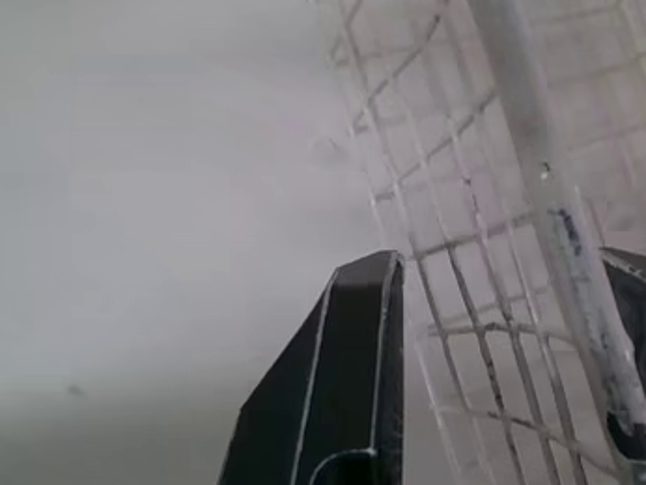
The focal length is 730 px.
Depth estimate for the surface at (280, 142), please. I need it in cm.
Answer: 17 cm
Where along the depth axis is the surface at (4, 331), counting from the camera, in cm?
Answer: 16 cm
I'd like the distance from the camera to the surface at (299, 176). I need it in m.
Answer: 0.16 m
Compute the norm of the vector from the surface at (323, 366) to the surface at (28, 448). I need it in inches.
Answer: 4 in
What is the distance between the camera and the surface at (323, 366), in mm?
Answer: 74 mm
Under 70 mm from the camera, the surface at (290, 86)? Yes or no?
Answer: no
